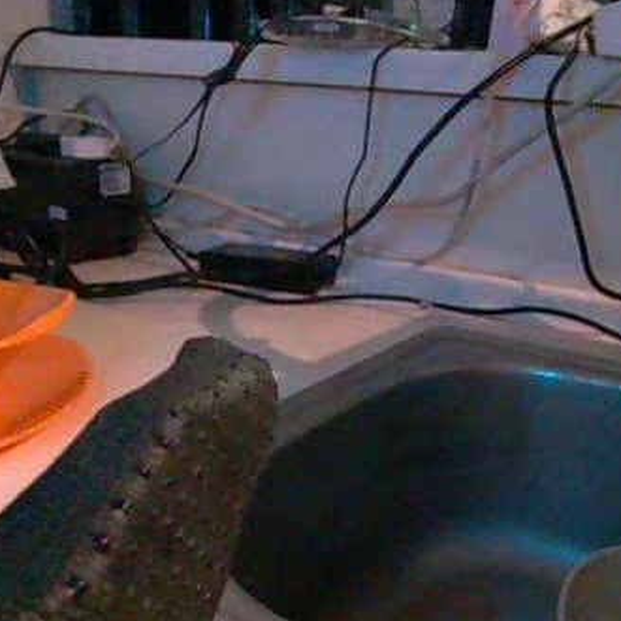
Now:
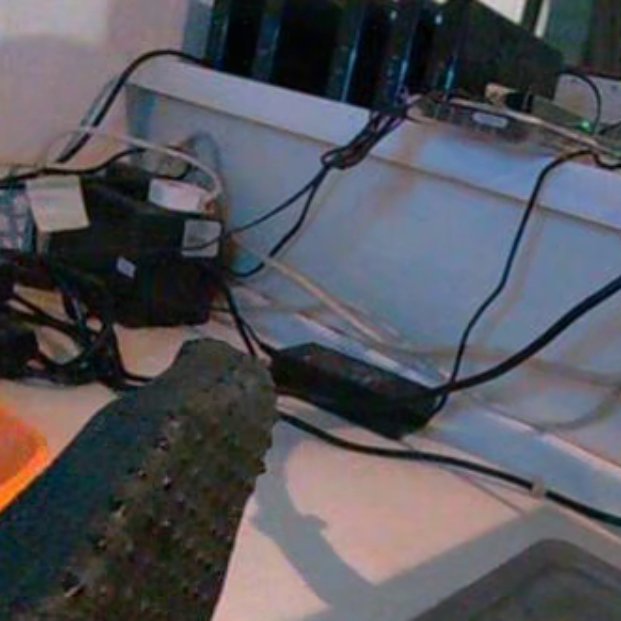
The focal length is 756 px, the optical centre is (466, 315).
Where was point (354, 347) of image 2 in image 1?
[263, 240]
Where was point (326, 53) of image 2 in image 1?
[183, 3]
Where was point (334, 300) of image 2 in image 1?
[238, 204]
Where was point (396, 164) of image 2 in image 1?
[260, 82]
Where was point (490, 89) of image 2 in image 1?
[327, 8]
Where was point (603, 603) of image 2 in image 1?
[476, 352]
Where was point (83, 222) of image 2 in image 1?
[10, 182]
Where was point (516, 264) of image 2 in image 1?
[371, 138]
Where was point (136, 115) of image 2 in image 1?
[26, 92]
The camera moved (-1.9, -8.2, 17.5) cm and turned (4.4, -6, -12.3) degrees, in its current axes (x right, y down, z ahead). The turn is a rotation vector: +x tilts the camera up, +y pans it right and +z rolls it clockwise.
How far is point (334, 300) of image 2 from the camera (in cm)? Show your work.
Match in image 1: (238, 204)
Lens distortion: small
Corrected for the turn = (238, 204) rotated by (-4.4, 6, 12.3) degrees = (345, 228)
Parallax in y = 228 - 300 = -72 px
Pixels from centre = 228 - 315 = -87 px
Depth = (focal length * move down - pixels from centre * move ahead) / parallax = (756 * (-8.2) - (-87) * 17.5) / (-72) = (-6199.2 - (-1522.5)) / (-72) = -4676.7 / (-72) = 65.0 cm
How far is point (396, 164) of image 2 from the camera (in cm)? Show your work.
Match in image 1: (260, 82)
Lens distortion: small
Corrected for the turn = (260, 82) rotated by (-4.4, 6, 12.3) degrees = (392, 119)
Parallax in y = 119 - 164 = -45 px
Pixels from centre = 119 - 315 = -196 px
Depth = (focal length * move down - pixels from centre * move ahead) / parallax = (756 * (-8.2) - (-196) * 17.5) / (-45) = (-6199.2 - (-3430)) / (-45) = -2769.2 / (-45) = 61.5 cm
